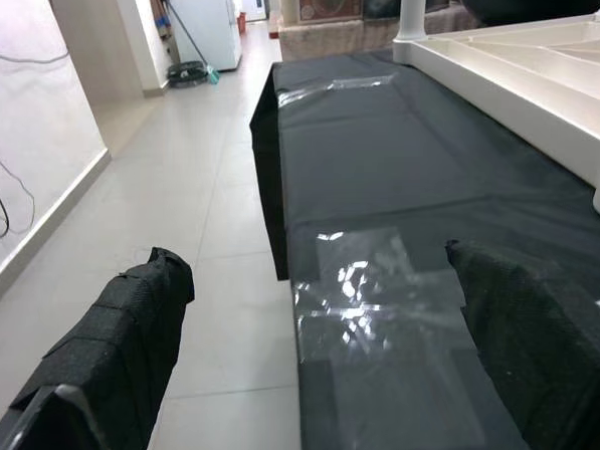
Depth reading at the spot at pixel (321, 19)?
A. 184.3 cm
B. 492.8 cm
C. 112.8 cm
D. 301.4 cm
C

In this picture, how far from the camera is the spot at pixel (422, 372)?
A. 4.9 cm
B. 18.4 cm
C. 35.6 cm
D. 9.5 cm
B

Could you check which is nearer to the camera, the spot at pixel (75, 341) or the spot at pixel (582, 185)?
A. the spot at pixel (582, 185)
B. the spot at pixel (75, 341)
B

I'm wondering how far the spot at pixel (321, 19) is from the spot at pixel (512, 321).
A. 174.9 cm
B. 120.5 cm
B

Checking: how far is the spot at pixel (512, 321) from my camera right now?
A. 4.7 cm
B. 7.9 cm
B

The spot at pixel (596, 345) and the spot at pixel (290, 27): how much farther off is the second one?
A. 161.8 cm
B. 104.6 cm
B

